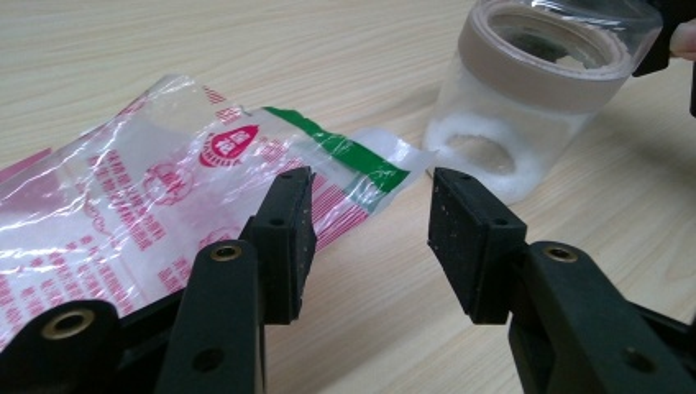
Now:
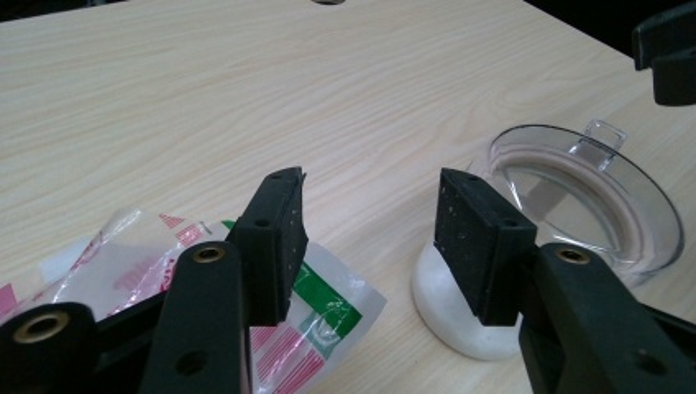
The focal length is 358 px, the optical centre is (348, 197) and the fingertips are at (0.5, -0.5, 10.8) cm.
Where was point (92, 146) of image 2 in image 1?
[129, 65]
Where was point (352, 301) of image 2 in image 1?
[397, 165]
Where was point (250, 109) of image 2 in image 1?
[283, 46]
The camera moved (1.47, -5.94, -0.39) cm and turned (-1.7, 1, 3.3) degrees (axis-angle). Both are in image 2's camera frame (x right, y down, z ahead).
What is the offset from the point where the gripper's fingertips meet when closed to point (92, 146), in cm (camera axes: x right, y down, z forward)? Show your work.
Same point in image 1: (129, 65)
Lens distortion: small
With the camera's turn undone = (129, 65) rotated by (1.7, -1, -3.3) degrees = (110, 65)
Parallax in y = 65 - 146 = -81 px
Pixels from centre = 65 - 197 = -132 px
Depth = (focal length * move down - pixels from centre * move ahead) / parallax = (358 * (-5.94) - (-132) * (-0.39)) / (-81) = (-2126.52 - 51.48) / (-81) = -2178 / (-81) = 26.9 cm
Right of the camera ~ -19.4 cm
Down from the camera ~ -3.8 cm
Offset = (right, down, depth) - fingertips = (-19.4, -3.8, 26.9) - (0.5, -0.5, 10.8) = (-19.9, -3.3, 16.1) cm
Between the fingers? no
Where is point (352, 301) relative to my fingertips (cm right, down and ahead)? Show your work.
Same point in image 1: (397, 165)
Lens distortion: small
With the camera's turn undone = (397, 165) rotated by (1.7, -1, -3.3) degrees = (389, 152)
Parallax in y = 152 - 301 = -149 px
Pixels from centre = 152 - 197 = -45 px
Depth = (focal length * move down - pixels from centre * move ahead) / parallax = (358 * (-5.94) - (-45) * (-0.39)) / (-149) = (-2126.52 - 17.55) / (-149) = -2144.07 / (-149) = 14.4 cm
Right of the camera = (x - centre x) * depth / focal length = (352 - 348) * 14.4 / 358 = 0.2 cm
Down from the camera = (y - centre y) * depth / focal length = (301 - 197) * 14.4 / 358 = 4.2 cm
Offset = (right, down, depth) - fingertips = (0.2, 4.2, 14.4) - (0.5, -0.5, 10.8) = (-0.3, 4.7, 3.6) cm
Between the fingers? no
